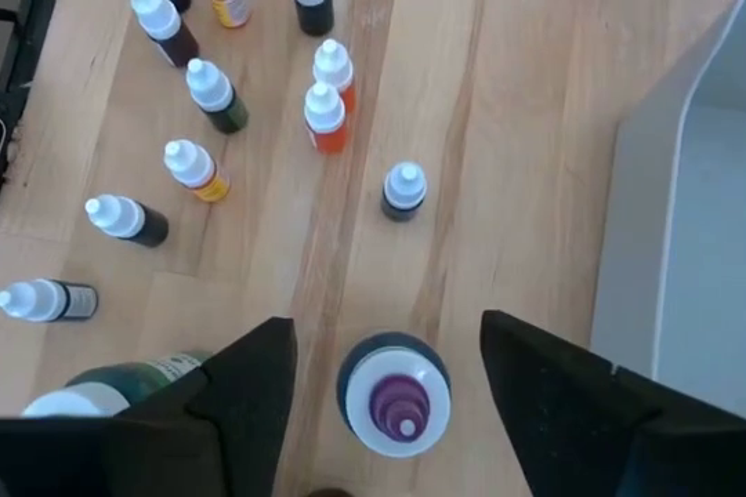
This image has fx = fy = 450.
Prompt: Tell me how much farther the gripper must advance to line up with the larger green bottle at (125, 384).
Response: Around 1.6 cm

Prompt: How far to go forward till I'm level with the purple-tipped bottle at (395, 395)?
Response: Around 1.6 cm

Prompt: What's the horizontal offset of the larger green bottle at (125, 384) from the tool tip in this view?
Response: 7.8 cm to the left

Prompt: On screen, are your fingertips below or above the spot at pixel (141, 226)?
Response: Below

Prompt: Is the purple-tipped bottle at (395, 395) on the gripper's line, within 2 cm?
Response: No

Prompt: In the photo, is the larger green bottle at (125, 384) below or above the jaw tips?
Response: Below

